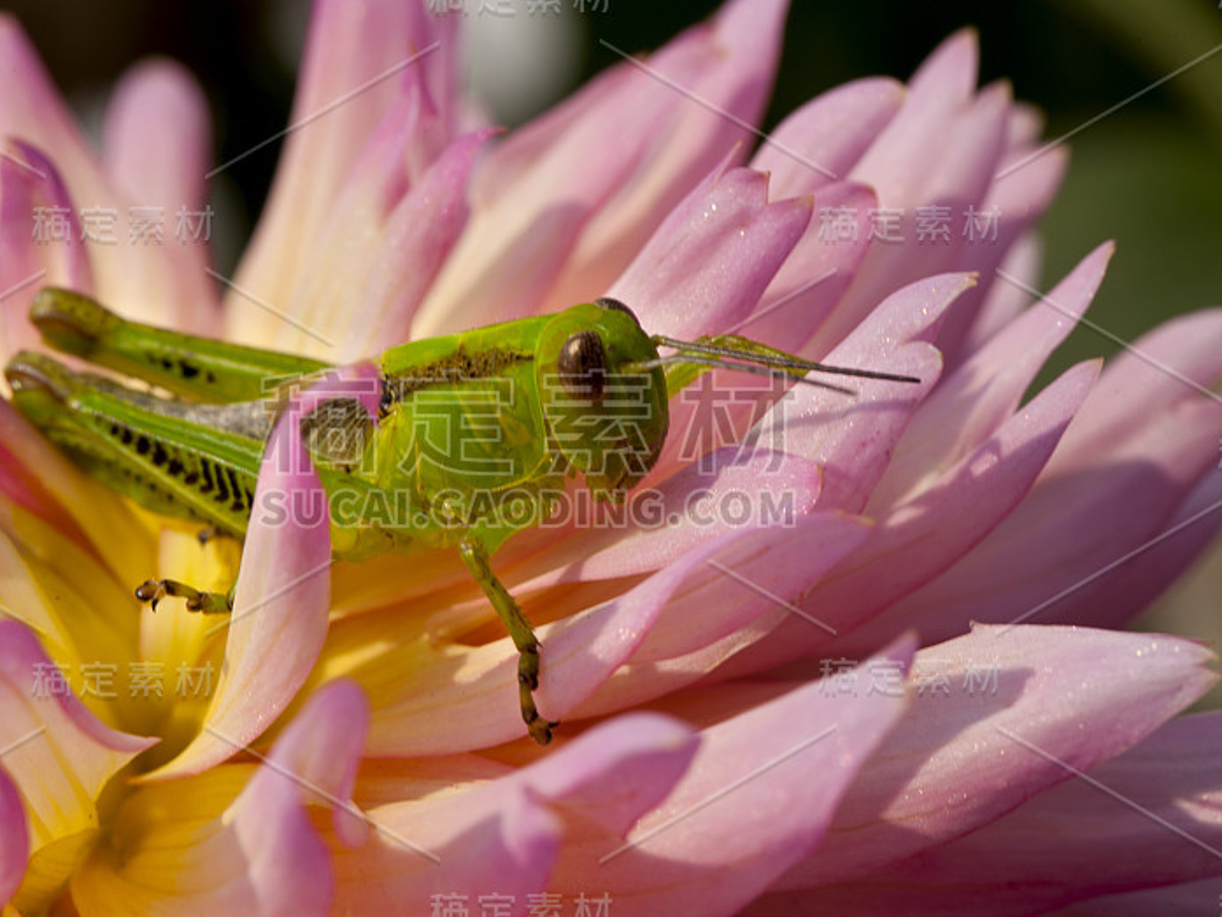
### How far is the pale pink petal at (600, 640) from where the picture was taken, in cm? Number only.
5.7

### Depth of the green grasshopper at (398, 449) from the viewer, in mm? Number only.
68

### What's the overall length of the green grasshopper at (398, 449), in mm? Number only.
28

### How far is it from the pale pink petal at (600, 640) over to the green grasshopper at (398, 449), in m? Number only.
0.014

